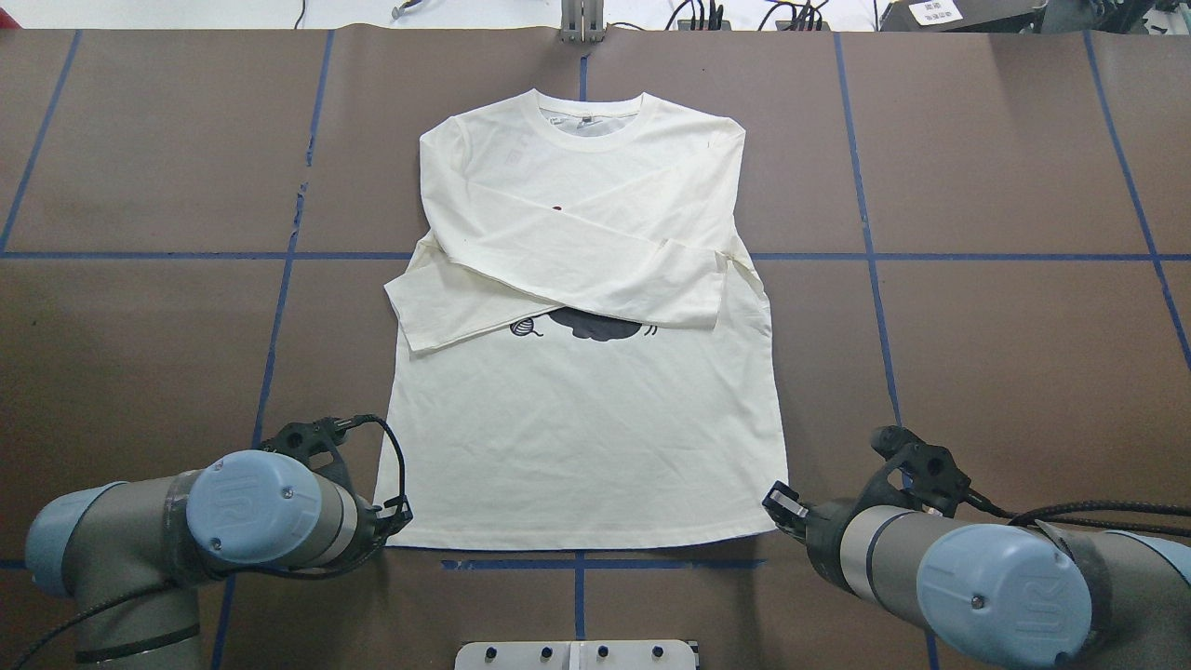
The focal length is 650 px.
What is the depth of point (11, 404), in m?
0.815
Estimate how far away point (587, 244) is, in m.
0.900
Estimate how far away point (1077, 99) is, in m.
0.999
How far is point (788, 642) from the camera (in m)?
0.730
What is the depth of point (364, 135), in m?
0.969
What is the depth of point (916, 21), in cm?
109.4
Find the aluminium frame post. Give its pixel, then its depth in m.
(582, 20), 0.990 m
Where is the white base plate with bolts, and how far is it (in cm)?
(629, 654), 71.0 cm
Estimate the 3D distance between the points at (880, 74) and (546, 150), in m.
0.539
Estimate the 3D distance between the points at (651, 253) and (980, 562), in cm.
59.3
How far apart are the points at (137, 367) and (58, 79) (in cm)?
51.2
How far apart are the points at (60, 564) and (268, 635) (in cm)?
33.0
